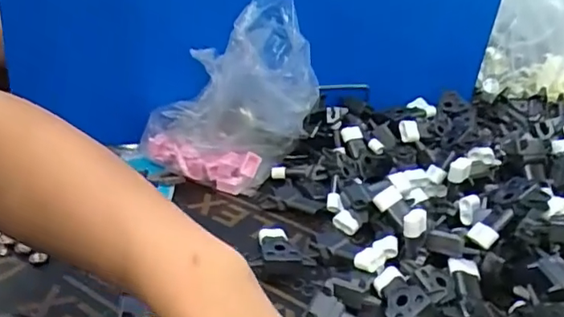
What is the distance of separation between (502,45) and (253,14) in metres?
0.513

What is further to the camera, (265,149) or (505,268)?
(265,149)

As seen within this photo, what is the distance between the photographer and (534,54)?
0.920m

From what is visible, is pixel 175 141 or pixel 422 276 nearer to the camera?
pixel 422 276

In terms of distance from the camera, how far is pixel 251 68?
0.540 metres

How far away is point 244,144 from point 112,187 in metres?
0.297

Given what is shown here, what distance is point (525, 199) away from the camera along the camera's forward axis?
0.453 m

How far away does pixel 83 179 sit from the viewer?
0.999 ft

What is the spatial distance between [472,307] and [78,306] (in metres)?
0.306

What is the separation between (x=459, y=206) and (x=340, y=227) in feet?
0.375

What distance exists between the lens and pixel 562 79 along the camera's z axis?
0.912 m

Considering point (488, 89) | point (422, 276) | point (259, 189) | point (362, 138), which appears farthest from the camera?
point (488, 89)

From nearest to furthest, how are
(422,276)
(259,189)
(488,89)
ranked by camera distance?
(422,276) → (259,189) → (488,89)

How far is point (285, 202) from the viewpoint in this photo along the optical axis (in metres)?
0.559

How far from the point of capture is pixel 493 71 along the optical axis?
2.926ft

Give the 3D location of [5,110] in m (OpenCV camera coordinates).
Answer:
(-0.172, -0.030, 0.328)

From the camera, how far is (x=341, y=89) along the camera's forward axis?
720 millimetres

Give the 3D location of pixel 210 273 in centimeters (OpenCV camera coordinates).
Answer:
(-3.5, 5.7, 26.7)

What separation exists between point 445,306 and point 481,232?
7.6 centimetres

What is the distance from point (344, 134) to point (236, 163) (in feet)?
0.475

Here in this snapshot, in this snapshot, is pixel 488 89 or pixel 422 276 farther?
pixel 488 89

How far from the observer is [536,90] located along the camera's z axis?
35.63 inches

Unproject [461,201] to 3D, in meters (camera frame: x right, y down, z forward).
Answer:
(0.167, 0.041, 0.516)
